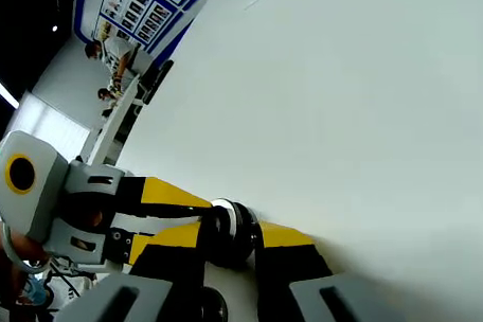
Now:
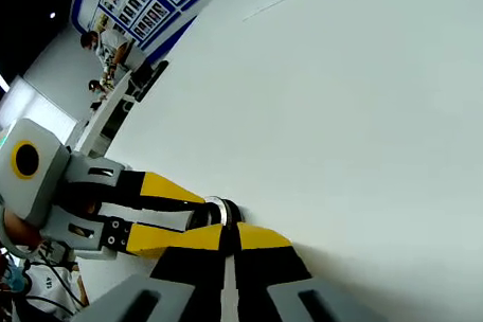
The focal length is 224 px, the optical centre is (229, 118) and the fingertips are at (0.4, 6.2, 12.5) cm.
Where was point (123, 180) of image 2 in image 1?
[123, 187]
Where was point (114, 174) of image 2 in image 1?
[114, 181]
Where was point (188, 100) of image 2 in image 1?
[193, 97]
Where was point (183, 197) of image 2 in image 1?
[188, 202]
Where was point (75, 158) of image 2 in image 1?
[74, 167]
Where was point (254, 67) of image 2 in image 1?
[258, 54]
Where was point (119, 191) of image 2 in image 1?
[119, 199]
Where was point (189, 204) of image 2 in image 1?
[195, 210]
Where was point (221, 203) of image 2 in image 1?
[230, 206]
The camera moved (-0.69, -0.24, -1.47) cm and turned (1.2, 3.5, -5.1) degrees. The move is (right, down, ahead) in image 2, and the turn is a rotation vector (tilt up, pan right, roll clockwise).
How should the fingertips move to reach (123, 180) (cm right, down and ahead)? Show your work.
Match in image 1: (123, 187)
Lens distortion: noticeable, but triangulation still works here
With the camera's turn undone = (123, 187) rotated by (-1.2, -3.5, 5.1) degrees = (99, 184)
Parallax in x = 99 - 123 = -24 px
Pixels from centre = 99 - 229 = -130 px
Depth = (focal length × move right - pixels from centre × move ahead) / parallax = (224 × (-0.69) - (-130) × (-1.47)) / (-24) = (-154.56 - 191.1) / (-24) = -345.66 / (-24) = 14.4 cm
Right of the camera ≈ -7.6 cm
Down from the camera ≈ 4.5 cm
Offset = (right, down, depth) - fingertips = (-7.6, 4.5, 14.4) - (0.4, 6.2, 12.5) = (-8.0, -1.7, 1.9) cm
If I closed now, would that point be between the fingertips? no
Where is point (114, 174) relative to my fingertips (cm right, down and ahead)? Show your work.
Match in image 1: (114, 181)
Lens distortion: noticeable, but triangulation still works here
With the camera's turn undone = (114, 181) rotated by (-1.2, -3.5, 5.1) degrees = (90, 177)
Parallax in x = 90 - 114 = -24 px
Pixels from centre = 90 - 229 = -139 px
Depth = (focal length × move right - pixels from centre × move ahead) / parallax = (224 × (-0.69) - (-139) × (-1.47)) / (-24) = (-154.56 - 204.33) / (-24) = -358.89 / (-24) = 15.0 cm
Right of the camera ≈ -8.7 cm
Down from the camera ≈ 4.2 cm
Offset = (right, down, depth) - fingertips = (-8.7, 4.2, 15.0) - (0.4, 6.2, 12.5) = (-9.1, -2.0, 2.5) cm
If I closed now, would that point be between the fingertips? no
